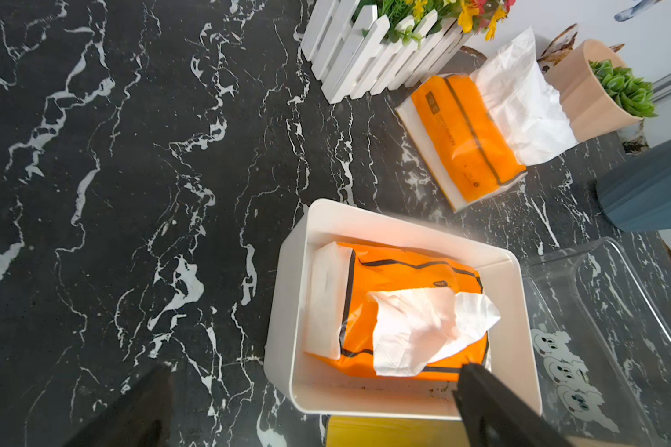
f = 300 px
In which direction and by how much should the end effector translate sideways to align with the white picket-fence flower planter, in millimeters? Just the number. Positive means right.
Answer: +45
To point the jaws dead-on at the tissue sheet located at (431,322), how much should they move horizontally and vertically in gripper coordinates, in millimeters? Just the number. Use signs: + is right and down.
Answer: [+87, +89]
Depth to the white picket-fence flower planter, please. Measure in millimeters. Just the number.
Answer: 324
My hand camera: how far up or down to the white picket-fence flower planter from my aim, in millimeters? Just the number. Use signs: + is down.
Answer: -79
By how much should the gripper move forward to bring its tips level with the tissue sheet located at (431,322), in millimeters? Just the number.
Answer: 108
